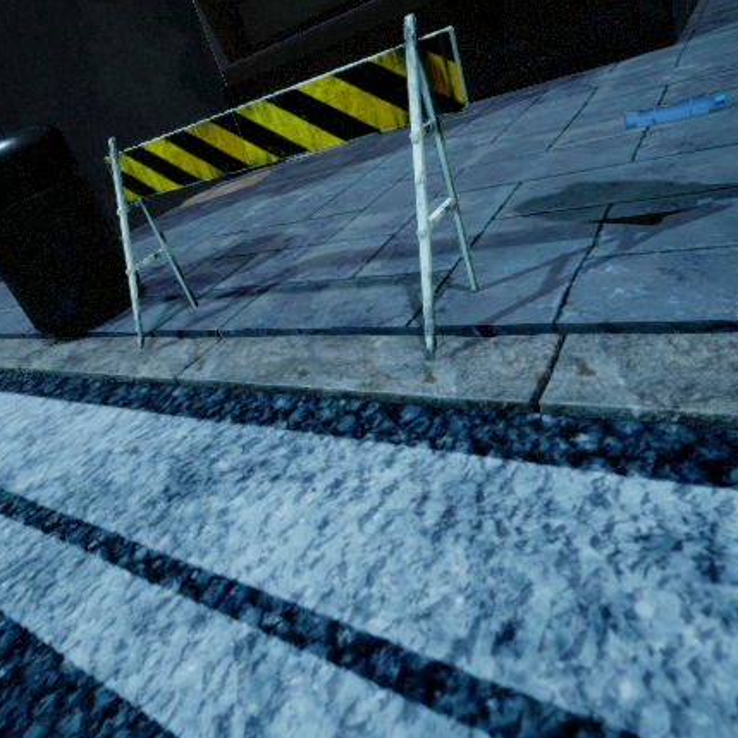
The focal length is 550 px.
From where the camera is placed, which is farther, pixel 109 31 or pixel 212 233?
pixel 109 31

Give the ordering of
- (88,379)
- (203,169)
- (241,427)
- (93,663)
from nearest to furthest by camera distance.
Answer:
(93,663) → (241,427) → (203,169) → (88,379)

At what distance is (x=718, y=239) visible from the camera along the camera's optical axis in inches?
59.4

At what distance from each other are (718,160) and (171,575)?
83.4 inches

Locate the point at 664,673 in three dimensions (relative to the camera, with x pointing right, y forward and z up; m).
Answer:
(0.37, 0.74, -0.38)

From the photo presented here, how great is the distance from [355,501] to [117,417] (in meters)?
1.14

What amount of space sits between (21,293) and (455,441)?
2.30 meters

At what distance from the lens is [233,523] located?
1.20m

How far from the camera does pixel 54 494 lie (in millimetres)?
1528

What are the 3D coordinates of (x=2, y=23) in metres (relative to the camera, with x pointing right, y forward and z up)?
(-2.79, 3.89, 2.63)

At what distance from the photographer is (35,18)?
408cm

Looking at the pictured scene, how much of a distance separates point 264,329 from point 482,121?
2.73 m

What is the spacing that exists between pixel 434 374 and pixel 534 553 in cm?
58

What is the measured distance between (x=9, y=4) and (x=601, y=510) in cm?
527

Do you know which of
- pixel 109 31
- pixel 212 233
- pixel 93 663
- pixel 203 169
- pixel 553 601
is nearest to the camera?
pixel 553 601

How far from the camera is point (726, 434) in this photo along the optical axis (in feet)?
3.45

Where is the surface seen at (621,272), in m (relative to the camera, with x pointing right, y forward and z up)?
(0.66, 1.52, 0.26)

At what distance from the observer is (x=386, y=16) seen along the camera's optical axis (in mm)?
4644

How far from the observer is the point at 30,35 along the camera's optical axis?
4.05 meters

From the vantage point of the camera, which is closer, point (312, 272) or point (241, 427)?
point (241, 427)

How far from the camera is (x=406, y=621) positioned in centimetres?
89

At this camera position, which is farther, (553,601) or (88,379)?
(88,379)

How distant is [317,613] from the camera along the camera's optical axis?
95cm
